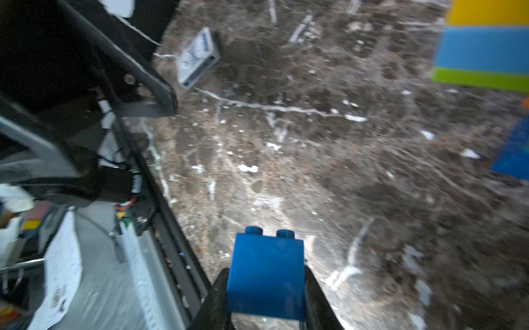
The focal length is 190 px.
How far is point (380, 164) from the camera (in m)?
0.166
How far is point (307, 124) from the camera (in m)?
0.212
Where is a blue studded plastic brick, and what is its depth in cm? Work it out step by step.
Location: (265, 290)
Edges: (230, 268), (304, 276)
Span in pixels = sqrt((304 - 230)^2 + (276 - 268)^2) = 74 px
Physical span ≈ 3.1 cm
Depth = focal length * physical span / span in pixels = 190 * 3.1 / 74 = 8.0 cm
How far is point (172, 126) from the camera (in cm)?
37.2
